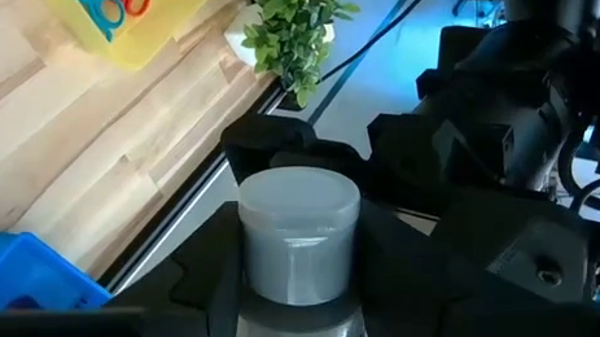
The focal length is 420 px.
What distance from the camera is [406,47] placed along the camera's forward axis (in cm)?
332.5

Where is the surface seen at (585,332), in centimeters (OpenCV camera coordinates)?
(2.7, 1.6, 4.3)

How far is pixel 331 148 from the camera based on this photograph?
6.49 inches

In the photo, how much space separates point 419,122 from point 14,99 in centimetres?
37.6

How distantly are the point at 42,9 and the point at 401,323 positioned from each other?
425 millimetres

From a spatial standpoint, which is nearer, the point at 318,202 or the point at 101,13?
the point at 318,202

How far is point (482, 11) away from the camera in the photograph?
429.8 cm

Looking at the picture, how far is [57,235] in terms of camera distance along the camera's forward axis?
0.43 meters

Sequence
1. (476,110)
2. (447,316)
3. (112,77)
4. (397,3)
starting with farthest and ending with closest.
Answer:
(397,3)
(112,77)
(476,110)
(447,316)

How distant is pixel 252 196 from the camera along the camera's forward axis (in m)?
0.10

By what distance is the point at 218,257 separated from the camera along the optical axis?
0.07 meters

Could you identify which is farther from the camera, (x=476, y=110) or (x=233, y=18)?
(x=233, y=18)

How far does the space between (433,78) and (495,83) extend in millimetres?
24

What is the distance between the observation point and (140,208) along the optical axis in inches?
20.29

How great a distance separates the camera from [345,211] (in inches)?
3.57

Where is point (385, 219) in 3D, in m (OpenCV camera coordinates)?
(0.019, 0.011, 0.096)

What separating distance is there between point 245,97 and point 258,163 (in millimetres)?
473

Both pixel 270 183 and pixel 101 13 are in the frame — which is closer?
pixel 270 183

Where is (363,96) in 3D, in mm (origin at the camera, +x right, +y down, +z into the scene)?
(420, -486, 2875)

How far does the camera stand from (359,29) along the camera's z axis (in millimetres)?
2639

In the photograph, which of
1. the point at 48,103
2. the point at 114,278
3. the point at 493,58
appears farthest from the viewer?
the point at 114,278

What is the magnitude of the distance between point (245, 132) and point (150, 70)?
0.35 meters

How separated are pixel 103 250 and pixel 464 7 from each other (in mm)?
4441
